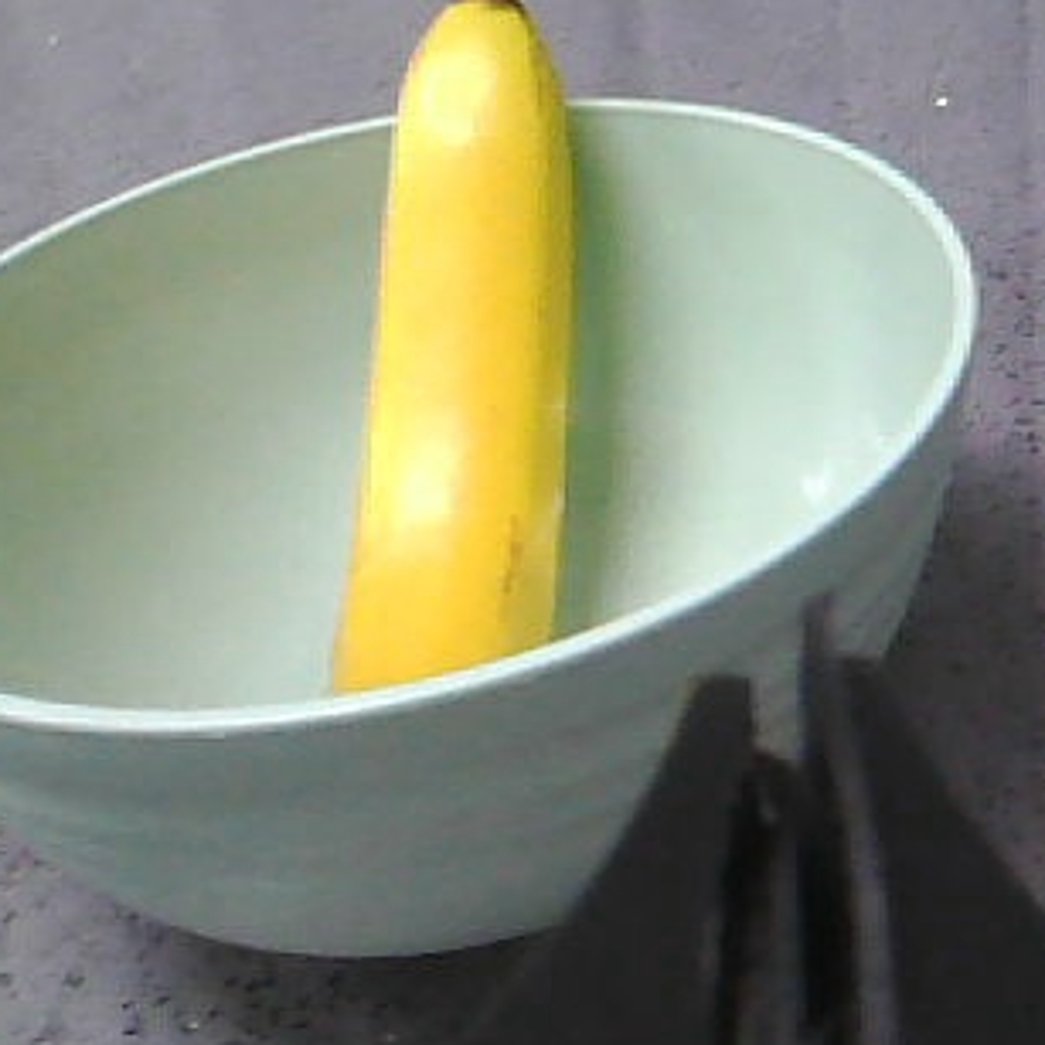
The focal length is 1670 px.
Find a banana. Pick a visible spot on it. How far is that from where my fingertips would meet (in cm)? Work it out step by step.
Where the fingertips would meet: at (801, 798), depth ~ 11.7 cm
Banana: at (468, 362), depth ~ 32.2 cm
Forward = object depth - fingertip depth = 32.2 - 11.7 = 20.5 cm
Right of the fingertips ~ -5.9 cm
Down from the fingertips ~ -2.7 cm
Straight-line distance = sqrt(forward**2 + right**2 + down**2) = sqrt(20.5**2 + (-5.9)**2 + (-2.7)**2) = 21.5 cm
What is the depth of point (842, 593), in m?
0.245
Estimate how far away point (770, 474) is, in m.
0.363
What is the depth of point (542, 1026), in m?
0.073
